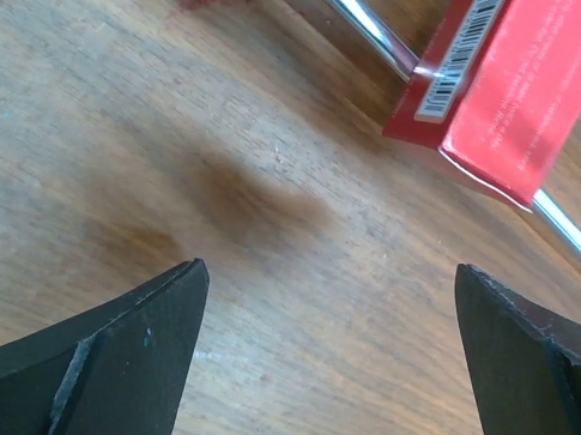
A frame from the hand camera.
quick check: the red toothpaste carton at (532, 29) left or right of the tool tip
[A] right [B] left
A
